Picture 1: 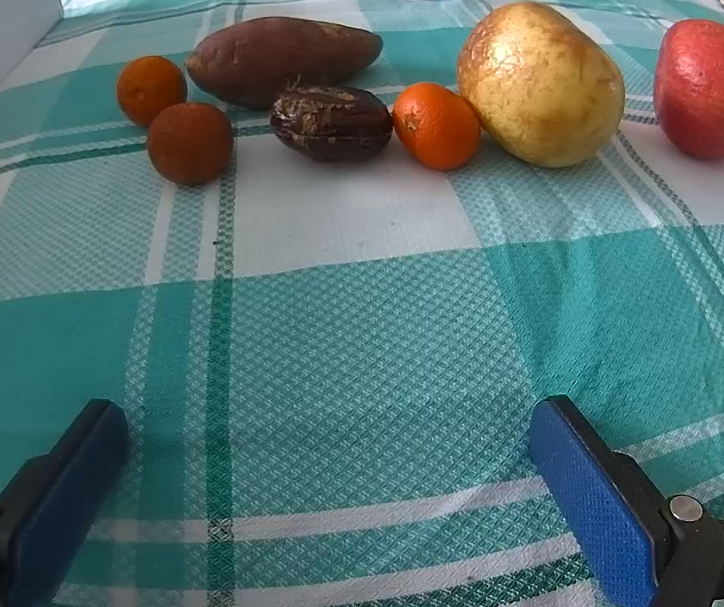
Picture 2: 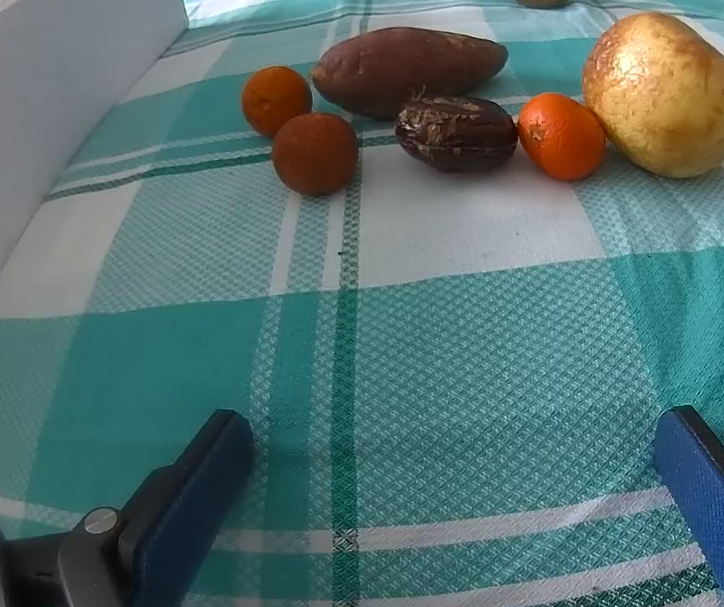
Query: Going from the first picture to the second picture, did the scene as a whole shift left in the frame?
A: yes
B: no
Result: B
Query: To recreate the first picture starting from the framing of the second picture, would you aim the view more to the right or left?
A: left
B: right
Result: B
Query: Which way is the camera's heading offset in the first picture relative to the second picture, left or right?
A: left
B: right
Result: B
